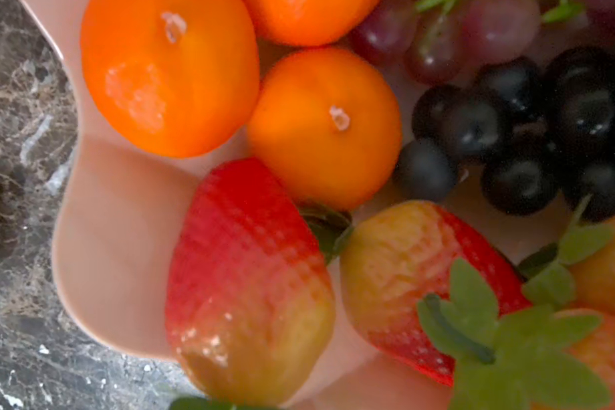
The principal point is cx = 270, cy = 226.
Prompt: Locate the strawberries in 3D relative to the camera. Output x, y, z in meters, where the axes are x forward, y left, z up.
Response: (0.090, 0.005, -0.009)

